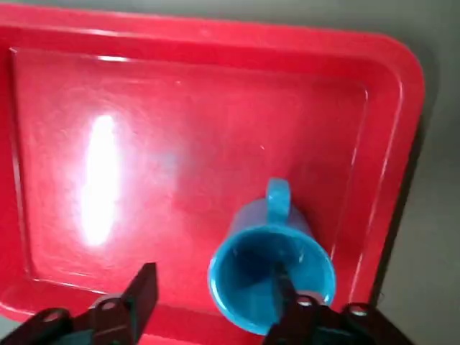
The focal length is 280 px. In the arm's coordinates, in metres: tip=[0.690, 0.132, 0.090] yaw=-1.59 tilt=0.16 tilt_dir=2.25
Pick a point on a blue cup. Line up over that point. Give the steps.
Blue cup: pixel (272, 231)
Going straight down, the gripper lands at: (220, 256)
Offset right in the image ≈ 0.031 m
Offset up in the image ≈ 0.018 m
Image right, in the arm's axes = (cos(yaw), sin(yaw)) = (cos(-1.59), sin(-1.59)) = (-0.019, -1.000)
Image up, in the arm's axes = (-sin(yaw), cos(yaw)) = (1.000, -0.019)
Move = offset right × image right + offset up × image up = 0.031 × (-0.019, -1.000) + 0.018 × (1.000, -0.019) = (0.017, -0.031) m
New position = tip + move = (0.690, 0.132) + (0.017, -0.031) = (0.707, 0.101) m
Length of the move = √(0.017² + (-0.031)²) = 0.035 m
Lined up before moving (within 0.02 m)? 0.035 ≥ 0.02, so no
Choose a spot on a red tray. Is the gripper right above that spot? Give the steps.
Red tray: pixel (146, 125)
Going straight down, the gripper lands at: (220, 256)
Offset right in the image ≈ -0.070 m
Offset up in the image ≈ 0.077 m
Image right, in the arm's axes = (cos(yaw), sin(yaw)) = (cos(-1.59), sin(-1.59)) = (-0.019, -1.000)
Image up, in the arm's axes = (-sin(yaw), cos(yaw)) = (1.000, -0.019)
Move = offset right × image right + offset up × image up = -0.070 × (-0.019, -1.000) + 0.077 × (1.000, -0.019) = (0.078, 0.069) m
New position = tip + move = (0.690, 0.132) + (0.078, 0.069) = (0.768, 0.201) m
Length of the move = √(0.078² + 0.069²) = 0.104 m
Lined up (within 0.02 m)? 0.104 ≥ 0.02, so no
